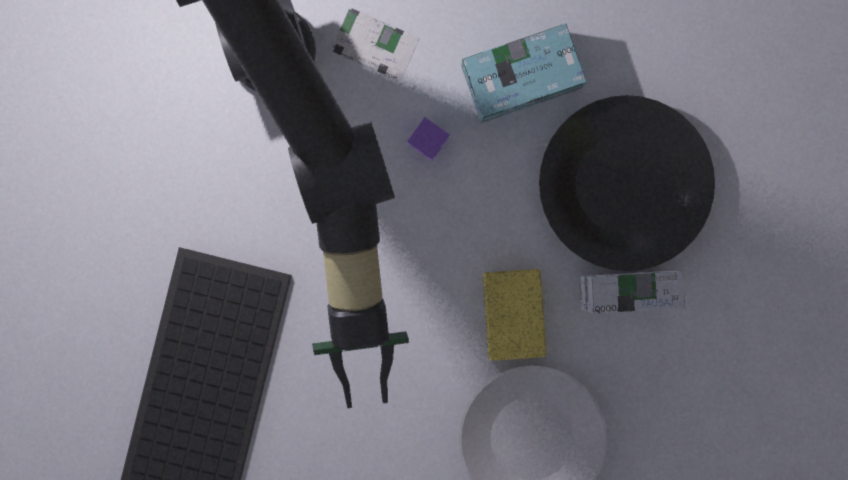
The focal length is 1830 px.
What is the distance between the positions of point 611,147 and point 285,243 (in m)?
0.382

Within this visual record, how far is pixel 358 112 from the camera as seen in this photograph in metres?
2.064

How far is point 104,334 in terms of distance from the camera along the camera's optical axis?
206.2 centimetres

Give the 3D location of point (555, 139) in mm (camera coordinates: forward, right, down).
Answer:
(2039, 146, -112)

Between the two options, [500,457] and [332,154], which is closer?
[332,154]

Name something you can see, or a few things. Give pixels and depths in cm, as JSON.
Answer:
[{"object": "box", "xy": [632, 291], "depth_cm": 188.5}, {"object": "sponge", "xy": [514, 314], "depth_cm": 202.7}]

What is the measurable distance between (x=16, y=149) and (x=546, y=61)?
60.4cm

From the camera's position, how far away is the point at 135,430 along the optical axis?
6.714ft

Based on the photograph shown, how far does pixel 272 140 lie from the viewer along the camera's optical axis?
2.064 metres

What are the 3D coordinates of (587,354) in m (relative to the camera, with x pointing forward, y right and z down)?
(2.058, 0.184, 0.129)

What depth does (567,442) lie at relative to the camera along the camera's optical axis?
205.3 cm

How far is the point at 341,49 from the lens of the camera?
2065 millimetres

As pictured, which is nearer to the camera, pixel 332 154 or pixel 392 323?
pixel 332 154

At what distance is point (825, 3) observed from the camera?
2.063 metres

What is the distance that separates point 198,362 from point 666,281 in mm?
534

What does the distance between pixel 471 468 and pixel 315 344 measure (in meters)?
0.352

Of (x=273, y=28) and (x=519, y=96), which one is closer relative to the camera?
(x=273, y=28)

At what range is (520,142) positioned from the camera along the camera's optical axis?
6.767 feet
